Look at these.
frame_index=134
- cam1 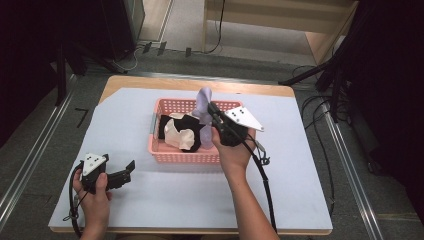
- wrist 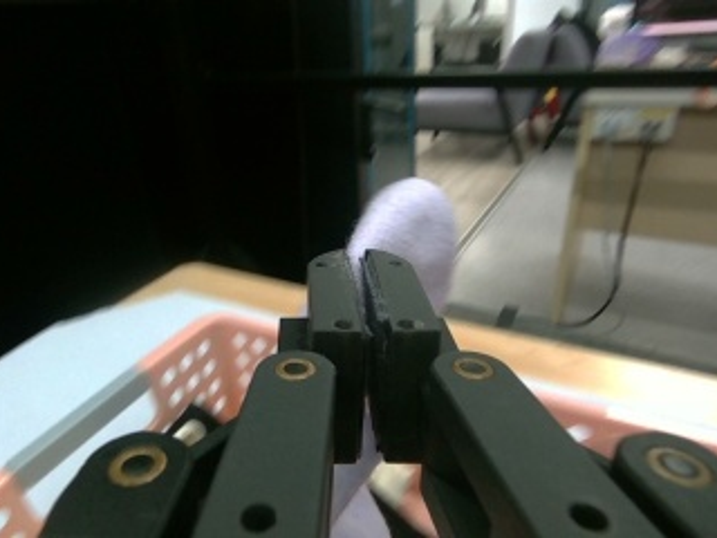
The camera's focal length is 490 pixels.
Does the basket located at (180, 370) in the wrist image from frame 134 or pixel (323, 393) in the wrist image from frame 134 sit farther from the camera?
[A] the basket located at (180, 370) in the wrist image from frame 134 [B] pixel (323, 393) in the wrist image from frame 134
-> [A]
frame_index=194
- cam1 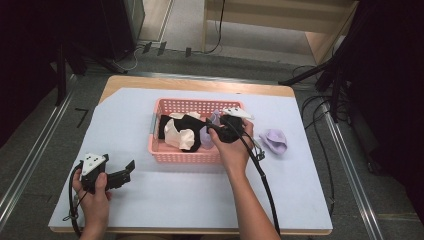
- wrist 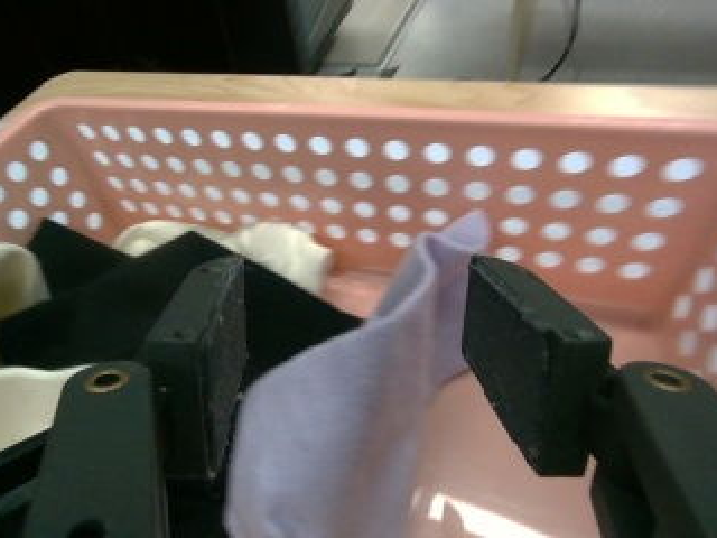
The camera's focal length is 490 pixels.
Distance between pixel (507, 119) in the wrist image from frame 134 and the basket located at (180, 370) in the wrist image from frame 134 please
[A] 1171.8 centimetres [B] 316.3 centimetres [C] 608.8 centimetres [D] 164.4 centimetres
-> [B]
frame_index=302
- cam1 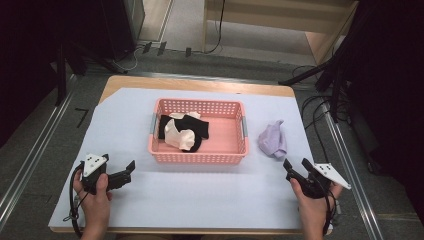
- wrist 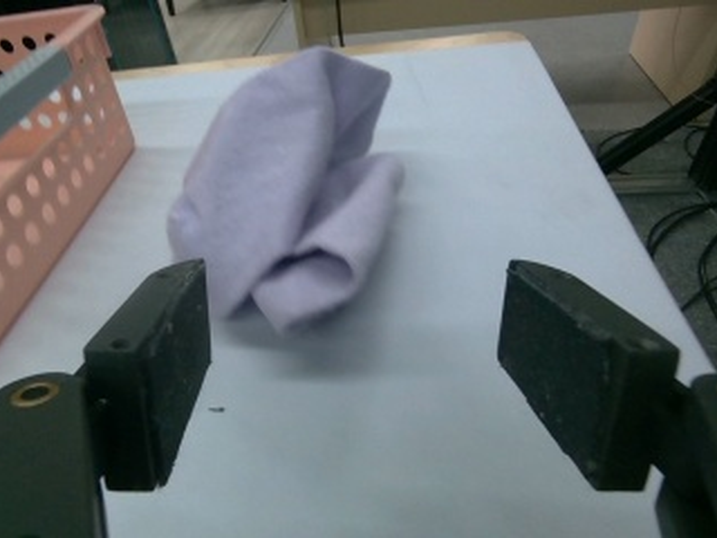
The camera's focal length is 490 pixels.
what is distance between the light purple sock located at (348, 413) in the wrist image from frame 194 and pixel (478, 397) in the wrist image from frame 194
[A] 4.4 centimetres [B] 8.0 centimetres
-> [B]
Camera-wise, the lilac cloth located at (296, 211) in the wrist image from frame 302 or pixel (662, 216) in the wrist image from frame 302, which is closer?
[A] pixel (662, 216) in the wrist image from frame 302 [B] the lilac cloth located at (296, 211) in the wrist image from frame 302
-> [B]
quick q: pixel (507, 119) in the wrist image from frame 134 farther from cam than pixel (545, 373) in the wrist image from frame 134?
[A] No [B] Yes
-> [B]
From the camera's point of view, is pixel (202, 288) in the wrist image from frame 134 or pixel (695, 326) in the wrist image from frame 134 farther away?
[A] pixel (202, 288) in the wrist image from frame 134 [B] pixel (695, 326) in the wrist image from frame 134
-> [B]
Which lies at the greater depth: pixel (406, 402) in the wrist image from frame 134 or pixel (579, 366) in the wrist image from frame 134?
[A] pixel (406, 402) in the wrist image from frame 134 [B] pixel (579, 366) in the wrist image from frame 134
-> [B]
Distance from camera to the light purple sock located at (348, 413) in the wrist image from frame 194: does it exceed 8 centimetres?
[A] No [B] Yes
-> [B]
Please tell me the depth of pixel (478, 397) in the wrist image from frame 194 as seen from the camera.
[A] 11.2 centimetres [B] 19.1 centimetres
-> [B]
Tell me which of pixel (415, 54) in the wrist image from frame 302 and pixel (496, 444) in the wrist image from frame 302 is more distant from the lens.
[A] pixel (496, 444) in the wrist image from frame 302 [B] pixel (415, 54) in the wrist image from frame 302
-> [B]
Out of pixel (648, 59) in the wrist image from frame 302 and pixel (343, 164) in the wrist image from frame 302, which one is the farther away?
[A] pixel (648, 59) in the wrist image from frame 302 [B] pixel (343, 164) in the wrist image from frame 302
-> [A]
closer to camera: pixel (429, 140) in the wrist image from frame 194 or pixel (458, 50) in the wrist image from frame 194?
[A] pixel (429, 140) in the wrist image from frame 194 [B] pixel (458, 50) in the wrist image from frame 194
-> [A]
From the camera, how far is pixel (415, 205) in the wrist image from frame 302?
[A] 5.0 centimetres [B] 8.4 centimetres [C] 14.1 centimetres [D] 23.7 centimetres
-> [D]
